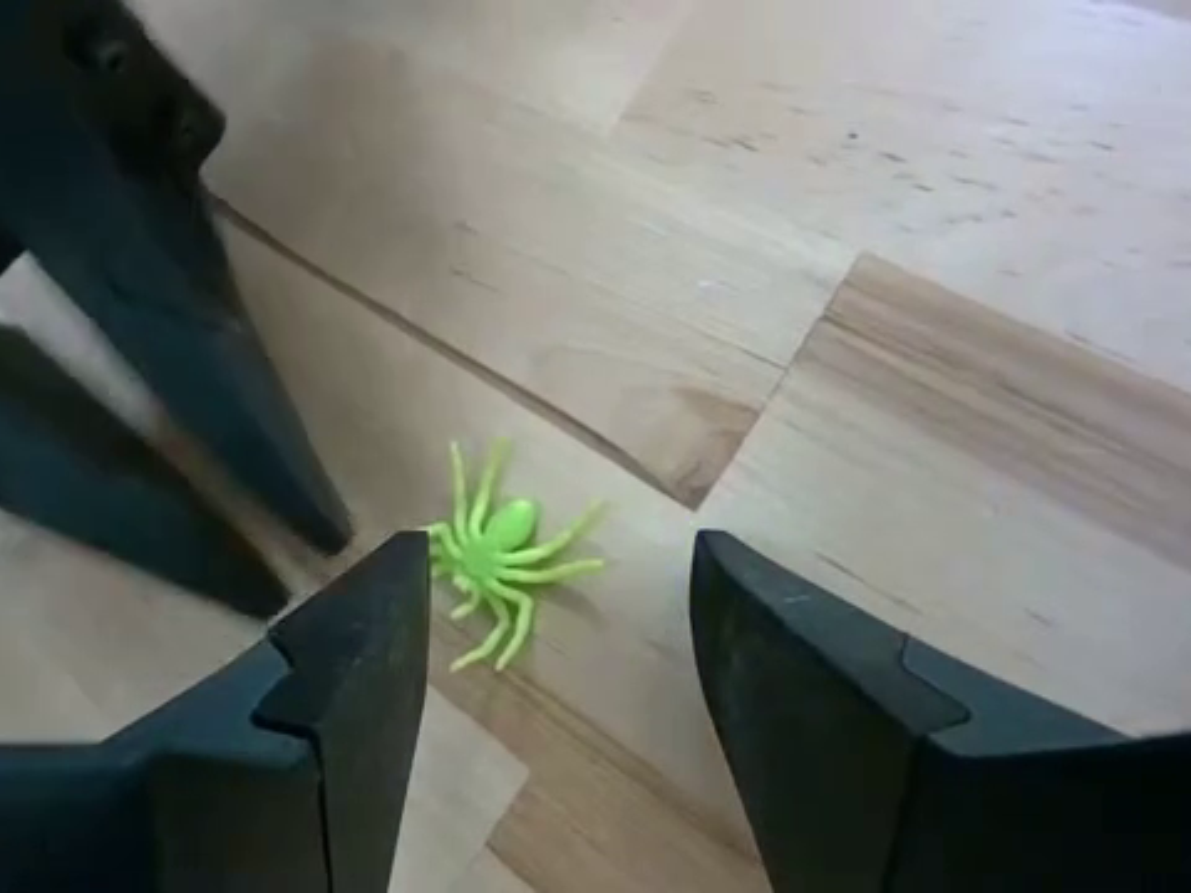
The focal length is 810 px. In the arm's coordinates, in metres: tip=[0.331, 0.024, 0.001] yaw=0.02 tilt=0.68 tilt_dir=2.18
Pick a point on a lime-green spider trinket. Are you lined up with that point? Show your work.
Lime-green spider trinket: pixel (502, 559)
Where the gripper would land if lowered vertically: (603, 584)
Offset right in the picture ≈ -0.015 m
Offset up in the picture ≈ 0.004 m
Picture right, in the arm's axes = (cos(yaw), sin(yaw)) = (cos(0.02), sin(0.02)) = (1.000, 0.020)
Picture up, in the arm's axes = (-sin(yaw), cos(yaw)) = (-0.020, 1.000)
Move = offset right × picture right + offset up × picture up = -0.015 × (1.000, 0.020) + 0.004 × (-0.020, 1.000) = (-0.015, 0.004) m
New position = tip + move = (0.331, 0.024) + (-0.015, 0.004) = (0.316, 0.028) m
Length of the move = √((-0.015)² + 0.004²) = 0.016 m
Lined up (within 0.02 m)? 0.016 < 0.02, so yes
